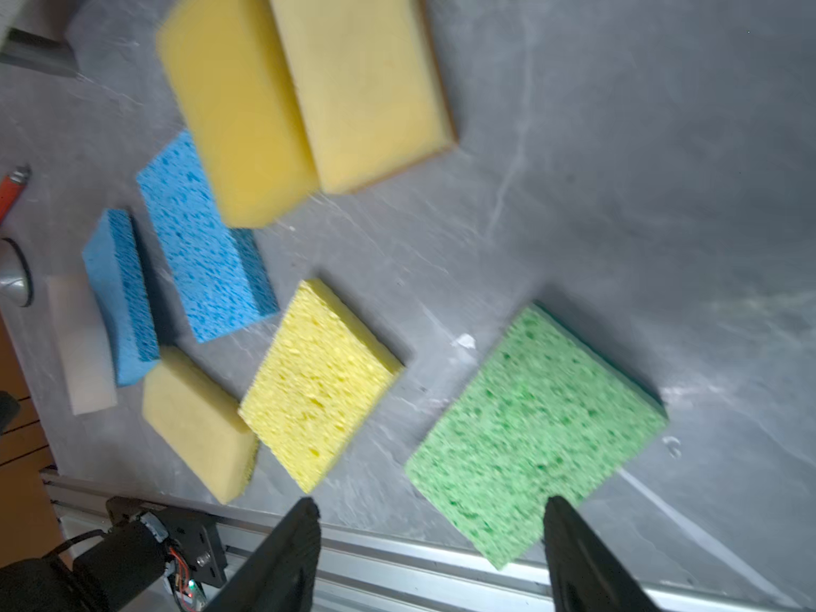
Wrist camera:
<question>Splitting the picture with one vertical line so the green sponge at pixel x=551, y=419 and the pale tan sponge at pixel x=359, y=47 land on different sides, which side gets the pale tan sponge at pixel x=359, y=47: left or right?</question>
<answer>left</answer>
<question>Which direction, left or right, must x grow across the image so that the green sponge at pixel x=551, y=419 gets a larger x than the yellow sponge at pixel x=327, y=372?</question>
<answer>right</answer>
